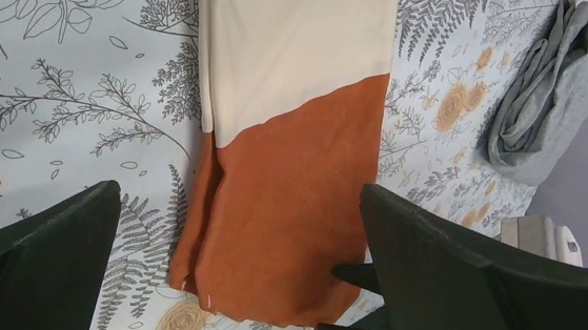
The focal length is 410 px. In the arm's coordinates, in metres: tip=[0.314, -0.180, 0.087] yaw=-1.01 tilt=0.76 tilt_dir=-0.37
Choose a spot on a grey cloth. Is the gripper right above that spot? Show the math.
Grey cloth: pixel (542, 111)
Spot straight below the gripper: (152, 128)
Error right in the image ≈ 0.398 m
Error up in the image ≈ -0.069 m, ignoring height (the point only appears above the landing spot because of the viewpoint)
Image right, in the arm's axes = (cos(yaw), sin(yaw)) = (cos(-1.01), sin(-1.01)) = (0.532, -0.847)
Image up, in the arm's axes = (-sin(yaw), cos(yaw)) = (0.847, 0.532)
Move = error right × image right + error up × image up = 0.398 × (0.532, -0.847) + (-0.069) × (0.847, 0.532) = (0.153, -0.374) m
Target = tip + move = (0.314, -0.180) + (0.153, -0.374) = (0.467, -0.554) m
Distance to move = √(0.153² + (-0.374)²) = 0.404 m
Lined up (within 0.02 m)? 0.404 ≥ 0.02, so no
